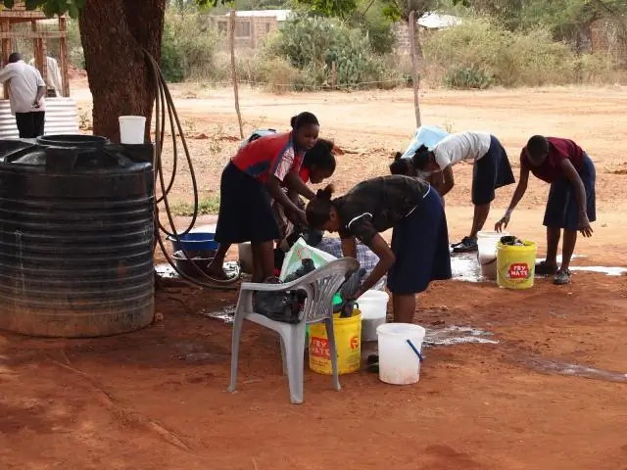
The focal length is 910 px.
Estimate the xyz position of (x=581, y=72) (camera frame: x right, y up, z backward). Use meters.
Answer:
(8.27, 5.01, -27.97)

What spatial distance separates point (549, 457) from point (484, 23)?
2751 centimetres

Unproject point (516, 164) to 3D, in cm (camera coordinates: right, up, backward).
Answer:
(306, 107, -1365)

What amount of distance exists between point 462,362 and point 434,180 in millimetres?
2668

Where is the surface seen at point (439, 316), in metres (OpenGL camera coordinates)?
(0.88, -0.57, -6.30)

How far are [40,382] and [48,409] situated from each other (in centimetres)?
45

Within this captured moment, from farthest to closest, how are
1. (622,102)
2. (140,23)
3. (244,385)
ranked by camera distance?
(622,102) > (140,23) > (244,385)

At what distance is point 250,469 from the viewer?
3.70 m

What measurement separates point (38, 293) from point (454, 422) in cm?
272

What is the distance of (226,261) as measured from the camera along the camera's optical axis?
8.00 m

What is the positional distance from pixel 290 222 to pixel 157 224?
1.08m

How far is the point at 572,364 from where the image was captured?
5223 mm

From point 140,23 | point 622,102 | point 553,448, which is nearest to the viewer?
point 553,448

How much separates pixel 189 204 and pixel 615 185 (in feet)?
19.0

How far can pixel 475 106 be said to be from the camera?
21.7 metres

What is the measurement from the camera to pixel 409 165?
686cm

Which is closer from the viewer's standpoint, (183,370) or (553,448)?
(553,448)

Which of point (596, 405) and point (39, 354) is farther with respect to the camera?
point (39, 354)

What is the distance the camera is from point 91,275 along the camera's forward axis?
5.51m

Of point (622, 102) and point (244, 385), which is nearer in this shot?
point (244, 385)

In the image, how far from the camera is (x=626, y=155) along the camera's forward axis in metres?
14.8

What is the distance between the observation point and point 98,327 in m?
5.62

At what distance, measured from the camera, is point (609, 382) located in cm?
489
